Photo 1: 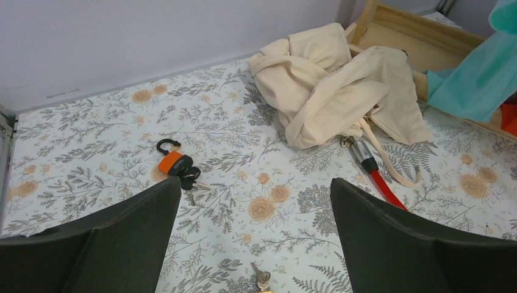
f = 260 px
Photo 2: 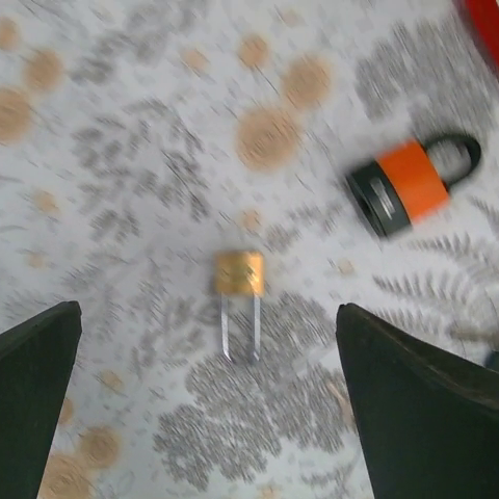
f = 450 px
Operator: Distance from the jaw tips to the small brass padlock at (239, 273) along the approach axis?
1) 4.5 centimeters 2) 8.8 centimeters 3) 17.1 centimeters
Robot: 2
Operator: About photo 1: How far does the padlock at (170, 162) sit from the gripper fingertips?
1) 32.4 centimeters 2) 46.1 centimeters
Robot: 1
